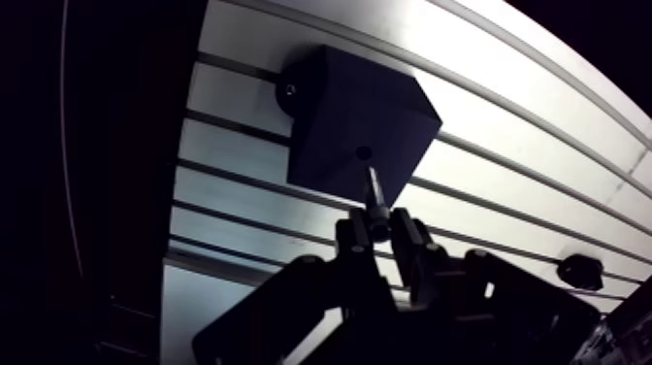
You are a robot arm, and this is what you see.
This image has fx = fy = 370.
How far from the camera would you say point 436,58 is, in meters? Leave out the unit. 0.254
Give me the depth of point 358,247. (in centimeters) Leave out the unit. 13.8
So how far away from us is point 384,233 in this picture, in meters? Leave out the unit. 0.171
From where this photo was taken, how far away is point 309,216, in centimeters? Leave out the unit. 35.4
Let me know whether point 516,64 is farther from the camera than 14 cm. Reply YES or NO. YES
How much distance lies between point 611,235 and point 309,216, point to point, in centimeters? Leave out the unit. 41.9
